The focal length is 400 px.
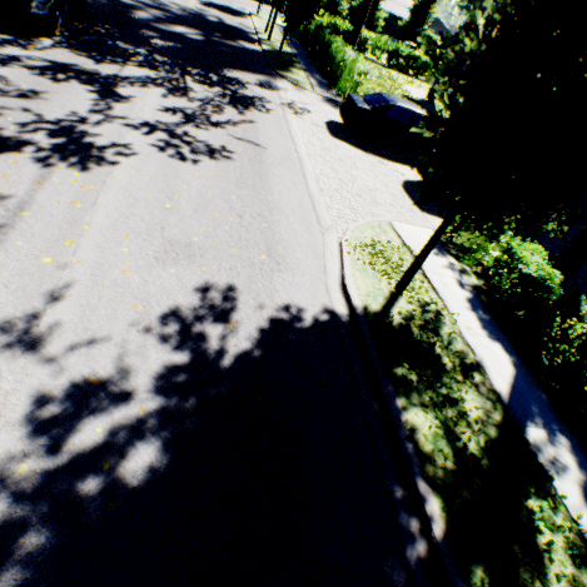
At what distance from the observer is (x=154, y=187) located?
744 cm

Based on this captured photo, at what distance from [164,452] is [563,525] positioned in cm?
481

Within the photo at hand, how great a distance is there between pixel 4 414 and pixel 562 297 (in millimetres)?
8711

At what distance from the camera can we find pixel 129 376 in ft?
14.9

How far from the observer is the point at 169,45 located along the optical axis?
15063mm

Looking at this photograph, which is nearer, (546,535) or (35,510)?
(35,510)

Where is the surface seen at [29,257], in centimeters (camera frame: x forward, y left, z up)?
(521, 353, 50)

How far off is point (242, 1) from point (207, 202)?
117 ft

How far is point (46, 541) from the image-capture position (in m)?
3.31

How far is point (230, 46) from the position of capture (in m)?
18.7

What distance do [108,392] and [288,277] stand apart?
3506mm

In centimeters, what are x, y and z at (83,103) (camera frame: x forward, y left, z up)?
(893, 496, 451)

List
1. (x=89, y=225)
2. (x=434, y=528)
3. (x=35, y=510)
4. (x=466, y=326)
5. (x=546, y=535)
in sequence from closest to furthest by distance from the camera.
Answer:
(x=35, y=510) → (x=434, y=528) → (x=546, y=535) → (x=89, y=225) → (x=466, y=326)

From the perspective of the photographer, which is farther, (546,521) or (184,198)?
(184,198)

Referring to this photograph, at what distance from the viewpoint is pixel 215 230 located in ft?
23.4

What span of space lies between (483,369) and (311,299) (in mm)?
3073

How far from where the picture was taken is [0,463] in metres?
3.54

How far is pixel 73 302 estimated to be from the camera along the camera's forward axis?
4.96m

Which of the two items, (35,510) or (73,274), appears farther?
(73,274)

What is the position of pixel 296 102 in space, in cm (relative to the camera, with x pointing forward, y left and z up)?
(1522, -9, 761)

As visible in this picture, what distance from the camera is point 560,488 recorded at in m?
5.59

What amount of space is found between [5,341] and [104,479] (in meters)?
1.90

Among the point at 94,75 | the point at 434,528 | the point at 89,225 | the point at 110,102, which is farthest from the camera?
the point at 94,75
